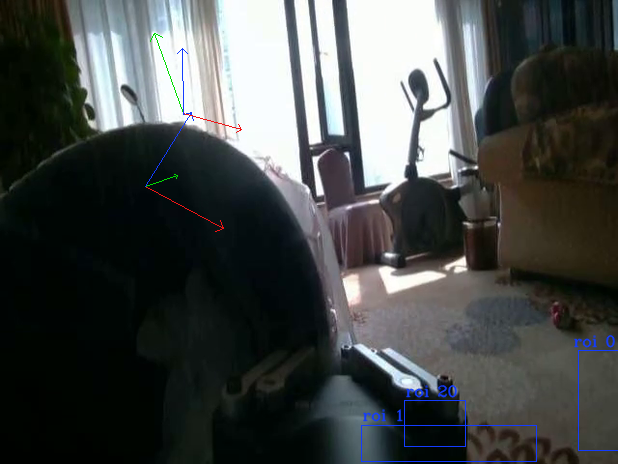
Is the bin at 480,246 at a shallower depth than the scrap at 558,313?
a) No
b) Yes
a)
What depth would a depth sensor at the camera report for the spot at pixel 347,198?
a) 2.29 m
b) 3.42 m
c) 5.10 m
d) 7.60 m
b)
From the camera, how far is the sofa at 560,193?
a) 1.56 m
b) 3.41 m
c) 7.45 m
a)
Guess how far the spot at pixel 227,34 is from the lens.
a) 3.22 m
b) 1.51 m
a)
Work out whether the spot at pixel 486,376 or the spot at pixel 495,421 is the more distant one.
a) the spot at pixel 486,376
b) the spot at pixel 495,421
a)
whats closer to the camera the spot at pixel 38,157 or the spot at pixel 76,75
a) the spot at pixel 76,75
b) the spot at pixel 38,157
b)
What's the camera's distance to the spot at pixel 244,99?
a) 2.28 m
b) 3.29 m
b)
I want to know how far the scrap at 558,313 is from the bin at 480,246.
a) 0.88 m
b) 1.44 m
a)
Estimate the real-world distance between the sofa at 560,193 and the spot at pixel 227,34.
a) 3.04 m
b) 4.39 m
a)
